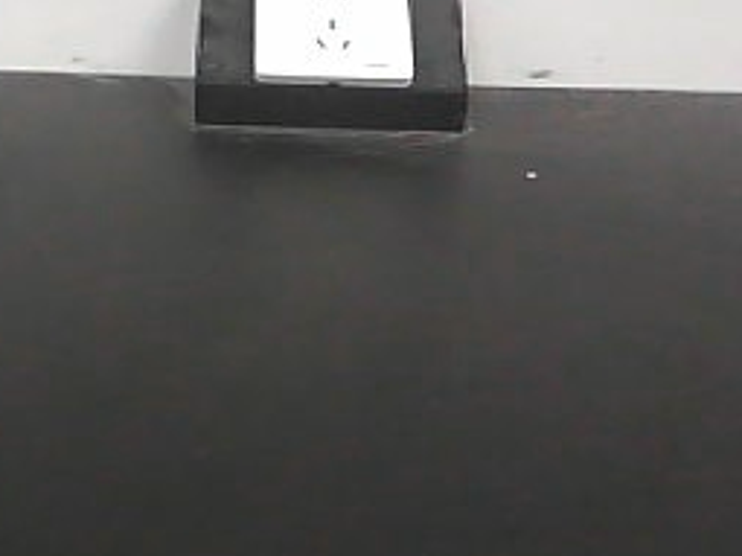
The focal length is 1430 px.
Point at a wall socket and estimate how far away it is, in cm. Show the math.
Location: (330, 16)
Opposite edges: (254, 23), (408, 23)
Size in pixels = 408 − 254 = 154 px
True size ≈ 8.6 cm
Depth = focal length × true size ÷ size in pixels = 1430 × 8.6 ÷ 154 = 79.9 cm
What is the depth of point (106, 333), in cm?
55.6
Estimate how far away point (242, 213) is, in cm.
66.9
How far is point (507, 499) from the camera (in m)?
0.460
